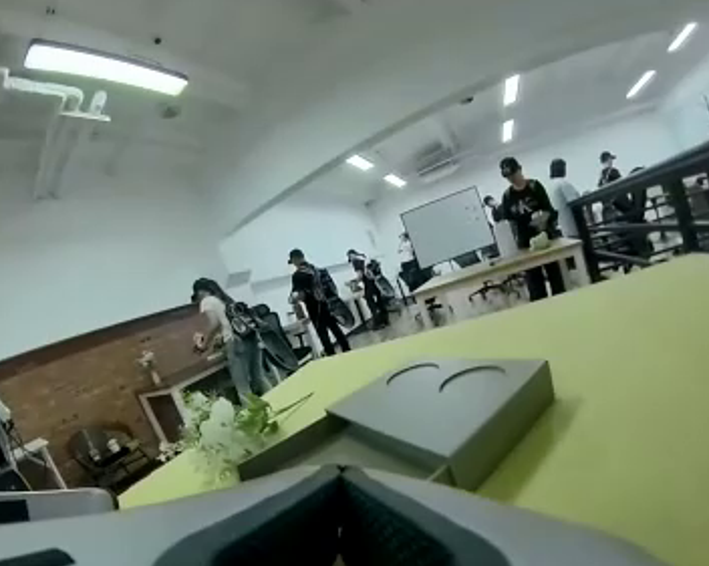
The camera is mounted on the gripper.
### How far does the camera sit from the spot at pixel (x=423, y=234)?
4.30m

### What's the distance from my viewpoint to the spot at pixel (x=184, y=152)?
3.31m

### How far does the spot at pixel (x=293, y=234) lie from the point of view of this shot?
4.90m

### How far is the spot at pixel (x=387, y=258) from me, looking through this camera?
6.27m

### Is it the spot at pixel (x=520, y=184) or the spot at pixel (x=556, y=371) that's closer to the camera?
the spot at pixel (x=556, y=371)

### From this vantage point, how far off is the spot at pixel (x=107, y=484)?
1.74m

